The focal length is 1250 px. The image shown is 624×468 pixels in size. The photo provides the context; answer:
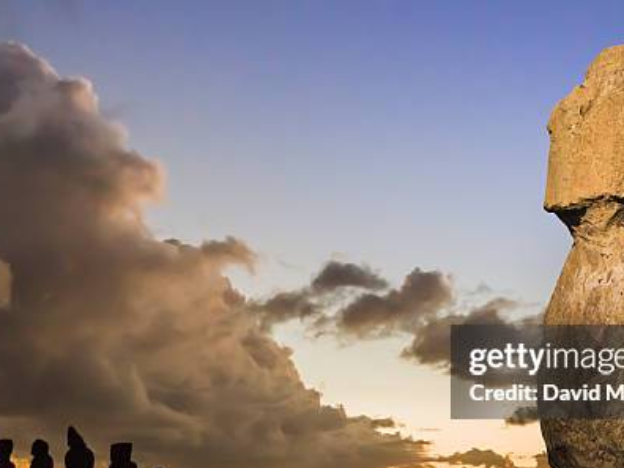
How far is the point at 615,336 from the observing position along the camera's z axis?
1178 cm

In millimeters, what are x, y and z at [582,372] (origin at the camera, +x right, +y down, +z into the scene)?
(2610, 1339, 11987)

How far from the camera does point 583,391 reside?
1197cm

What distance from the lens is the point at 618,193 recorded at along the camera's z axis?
1189 cm

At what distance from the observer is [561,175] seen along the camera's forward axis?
12336mm

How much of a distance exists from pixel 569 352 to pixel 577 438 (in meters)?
0.84

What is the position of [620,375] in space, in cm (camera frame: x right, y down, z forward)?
(293, 135, 1179)

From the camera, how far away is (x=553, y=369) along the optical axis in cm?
1225

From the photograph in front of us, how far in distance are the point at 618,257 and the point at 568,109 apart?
157 cm

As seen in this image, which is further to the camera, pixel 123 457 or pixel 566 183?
pixel 123 457

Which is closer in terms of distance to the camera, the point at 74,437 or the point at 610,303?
the point at 610,303

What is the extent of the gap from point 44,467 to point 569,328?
22893mm

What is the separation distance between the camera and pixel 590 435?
11.8m

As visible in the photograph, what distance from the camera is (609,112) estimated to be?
1205 cm

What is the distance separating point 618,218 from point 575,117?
109cm

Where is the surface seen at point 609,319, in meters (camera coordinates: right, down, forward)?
(2.83, 0.81, 11.83)

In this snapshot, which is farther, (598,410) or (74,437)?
(74,437)

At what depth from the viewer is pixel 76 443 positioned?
32742 mm

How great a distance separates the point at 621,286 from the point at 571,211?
0.91 m

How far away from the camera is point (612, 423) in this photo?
11.7 m

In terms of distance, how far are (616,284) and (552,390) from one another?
4.07 ft
